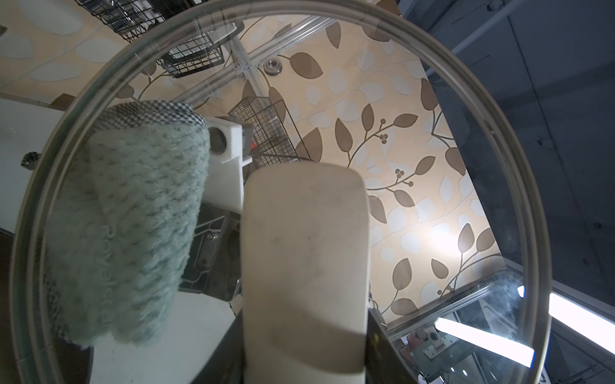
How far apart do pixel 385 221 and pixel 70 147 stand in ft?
2.454

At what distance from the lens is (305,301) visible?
0.227ft

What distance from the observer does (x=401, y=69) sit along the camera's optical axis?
2.286 feet

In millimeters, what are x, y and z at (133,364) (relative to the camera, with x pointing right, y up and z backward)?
(-316, -296, -388)

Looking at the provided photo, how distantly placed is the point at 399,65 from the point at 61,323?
0.854m

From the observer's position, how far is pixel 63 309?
0.112 meters

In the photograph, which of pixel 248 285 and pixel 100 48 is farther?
pixel 100 48

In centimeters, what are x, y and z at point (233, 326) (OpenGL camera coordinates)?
(-2.7, -4.6, -7.8)

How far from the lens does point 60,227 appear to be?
0.382ft

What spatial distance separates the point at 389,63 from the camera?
2.281ft

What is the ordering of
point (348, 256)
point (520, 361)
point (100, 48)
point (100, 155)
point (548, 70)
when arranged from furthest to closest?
point (548, 70)
point (100, 48)
point (100, 155)
point (520, 361)
point (348, 256)

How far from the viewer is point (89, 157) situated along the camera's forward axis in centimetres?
12.4

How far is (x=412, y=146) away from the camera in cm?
71.2

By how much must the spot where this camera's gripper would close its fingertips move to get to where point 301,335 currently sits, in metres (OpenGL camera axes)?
(-0.002, 0.006, 0.026)

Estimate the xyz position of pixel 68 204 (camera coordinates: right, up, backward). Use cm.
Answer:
(-13.2, -0.7, -11.8)

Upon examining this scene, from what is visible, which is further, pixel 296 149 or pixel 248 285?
pixel 296 149

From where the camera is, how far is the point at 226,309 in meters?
0.701

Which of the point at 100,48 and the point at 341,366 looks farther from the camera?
the point at 100,48

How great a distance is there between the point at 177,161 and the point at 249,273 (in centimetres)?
9.4

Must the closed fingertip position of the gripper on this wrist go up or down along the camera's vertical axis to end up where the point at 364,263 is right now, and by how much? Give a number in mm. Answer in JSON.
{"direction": "up", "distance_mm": 28}

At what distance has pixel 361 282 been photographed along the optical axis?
70mm

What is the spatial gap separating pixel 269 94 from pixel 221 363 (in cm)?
73.5

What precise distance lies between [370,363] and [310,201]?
0.057m

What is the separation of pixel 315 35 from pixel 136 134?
28.29 inches

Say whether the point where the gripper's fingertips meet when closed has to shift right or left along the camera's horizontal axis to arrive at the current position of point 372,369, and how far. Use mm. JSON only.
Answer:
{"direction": "right", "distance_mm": 23}

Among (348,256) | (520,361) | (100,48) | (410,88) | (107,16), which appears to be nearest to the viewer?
(348,256)

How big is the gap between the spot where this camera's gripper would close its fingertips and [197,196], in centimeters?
9.1
